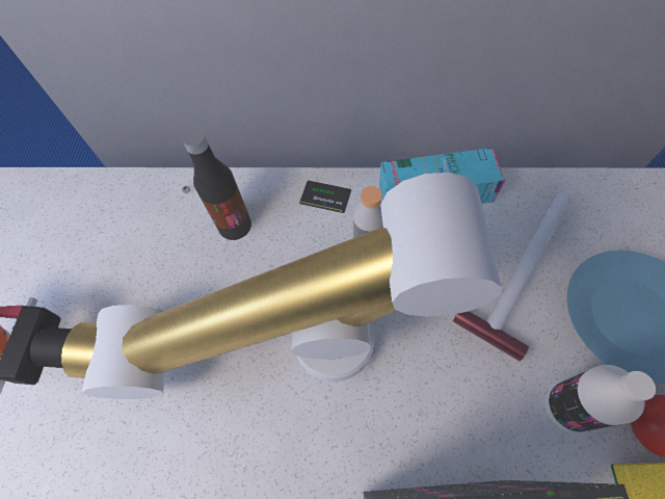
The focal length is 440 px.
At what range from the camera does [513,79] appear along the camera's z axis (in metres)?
1.032

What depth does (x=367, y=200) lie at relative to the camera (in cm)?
61.9

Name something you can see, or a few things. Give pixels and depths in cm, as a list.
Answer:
- hammer (515, 288): 68.0 cm
- card (325, 197): 80.1 cm
- bottle (216, 187): 63.9 cm

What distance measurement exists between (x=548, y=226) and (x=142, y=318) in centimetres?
63.7

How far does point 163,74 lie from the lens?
1051 mm

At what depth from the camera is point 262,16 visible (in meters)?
0.909

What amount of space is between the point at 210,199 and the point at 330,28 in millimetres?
512

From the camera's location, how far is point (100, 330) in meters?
0.560

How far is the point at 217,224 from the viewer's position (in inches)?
28.54

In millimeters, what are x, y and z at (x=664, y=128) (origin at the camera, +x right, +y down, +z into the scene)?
(876, -320, 1157)

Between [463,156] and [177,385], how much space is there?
0.591 metres

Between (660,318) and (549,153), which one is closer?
(660,318)

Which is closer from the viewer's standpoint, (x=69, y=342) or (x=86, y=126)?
(x=69, y=342)

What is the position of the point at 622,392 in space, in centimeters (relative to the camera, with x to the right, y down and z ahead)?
(31.6, 15.5, 47.7)

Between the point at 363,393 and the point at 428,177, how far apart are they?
1.231 ft

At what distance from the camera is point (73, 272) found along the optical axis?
2.467 ft

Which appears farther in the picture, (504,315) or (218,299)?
(504,315)

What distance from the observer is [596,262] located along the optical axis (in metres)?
0.703
